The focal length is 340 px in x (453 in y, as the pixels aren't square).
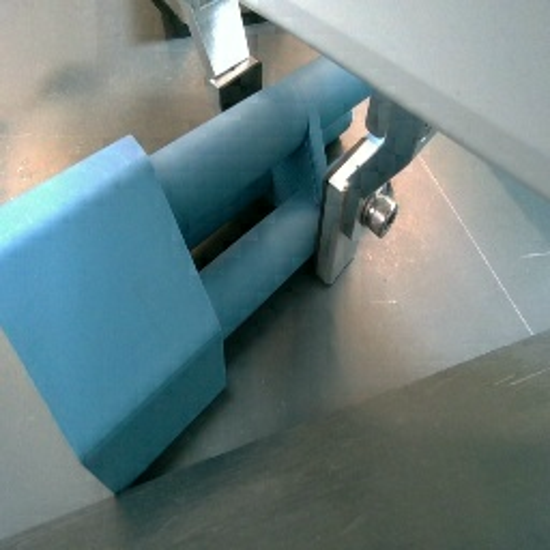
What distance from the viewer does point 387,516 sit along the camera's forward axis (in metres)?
0.067

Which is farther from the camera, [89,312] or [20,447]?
[20,447]

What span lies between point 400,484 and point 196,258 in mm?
100

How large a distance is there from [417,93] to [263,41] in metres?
0.181

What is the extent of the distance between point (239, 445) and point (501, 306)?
11.0 centimetres

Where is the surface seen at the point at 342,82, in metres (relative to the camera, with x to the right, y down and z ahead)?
(0.031, -0.060, 0.139)

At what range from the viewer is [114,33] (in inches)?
8.76

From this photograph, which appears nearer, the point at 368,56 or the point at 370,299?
the point at 368,56

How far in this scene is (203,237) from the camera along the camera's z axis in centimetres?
13.5

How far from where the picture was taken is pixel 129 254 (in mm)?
89

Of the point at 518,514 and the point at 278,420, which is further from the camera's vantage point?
the point at 278,420

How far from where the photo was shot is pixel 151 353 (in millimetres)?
93

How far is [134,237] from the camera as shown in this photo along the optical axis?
0.090 m

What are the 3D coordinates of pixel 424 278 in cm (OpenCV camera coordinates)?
(6.5, 0.1, 13.9)

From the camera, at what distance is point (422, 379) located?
12.0 cm

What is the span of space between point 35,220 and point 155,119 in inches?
4.59

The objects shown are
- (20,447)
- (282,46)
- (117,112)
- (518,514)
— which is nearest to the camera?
(518,514)

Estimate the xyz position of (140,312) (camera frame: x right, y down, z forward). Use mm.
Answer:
(-35, 8, 91)

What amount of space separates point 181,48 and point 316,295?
16.0 centimetres

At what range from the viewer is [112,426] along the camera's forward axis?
8.8 cm

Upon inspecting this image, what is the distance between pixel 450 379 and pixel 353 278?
4.6 cm

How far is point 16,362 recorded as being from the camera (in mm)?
121

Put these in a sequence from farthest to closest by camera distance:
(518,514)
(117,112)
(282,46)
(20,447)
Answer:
(282,46), (117,112), (20,447), (518,514)
